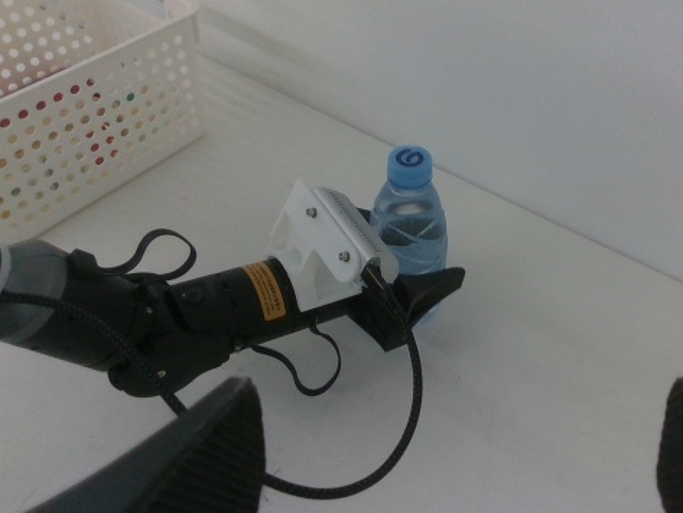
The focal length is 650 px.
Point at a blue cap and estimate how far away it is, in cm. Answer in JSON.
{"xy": [409, 174], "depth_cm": 43.2}
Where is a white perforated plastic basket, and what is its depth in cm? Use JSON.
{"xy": [85, 107], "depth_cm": 55.5}
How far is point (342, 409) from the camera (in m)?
0.498
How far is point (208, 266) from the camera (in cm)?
58.1
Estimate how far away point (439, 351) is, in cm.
54.4
